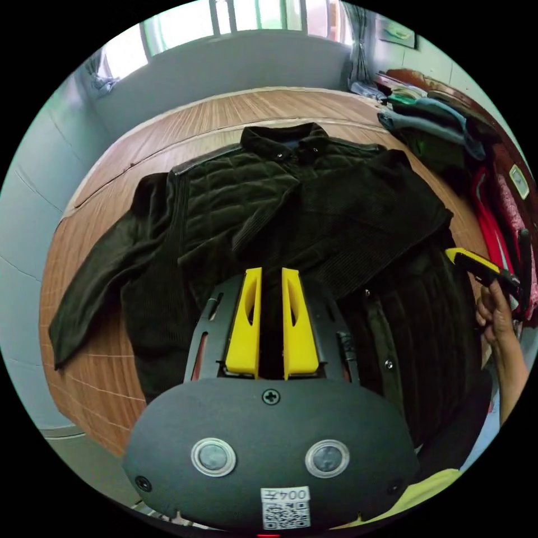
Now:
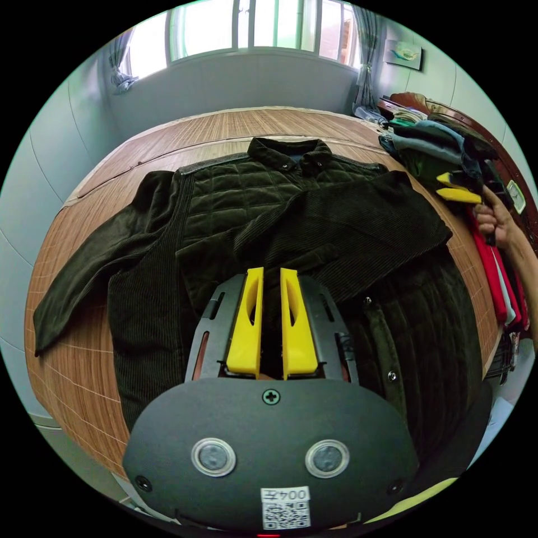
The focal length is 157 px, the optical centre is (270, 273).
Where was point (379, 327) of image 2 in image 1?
[376, 319]
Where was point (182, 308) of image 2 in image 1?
[193, 311]
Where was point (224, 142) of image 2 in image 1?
[216, 132]
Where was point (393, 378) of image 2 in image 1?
[390, 366]
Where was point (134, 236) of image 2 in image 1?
[138, 244]
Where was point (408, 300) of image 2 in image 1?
[408, 290]
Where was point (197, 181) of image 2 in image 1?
[192, 180]
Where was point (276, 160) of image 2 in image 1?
[270, 150]
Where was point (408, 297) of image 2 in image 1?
[408, 287]
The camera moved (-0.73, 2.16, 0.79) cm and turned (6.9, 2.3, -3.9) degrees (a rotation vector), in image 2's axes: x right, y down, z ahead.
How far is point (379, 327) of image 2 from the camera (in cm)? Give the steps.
Match in image 1: (376, 319)
Lens distortion: too large to triangulate
Depth ≈ 15.4 cm
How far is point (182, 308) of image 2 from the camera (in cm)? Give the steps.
Match in image 1: (193, 311)
Lens distortion: too large to triangulate
Depth ≈ 15.8 cm
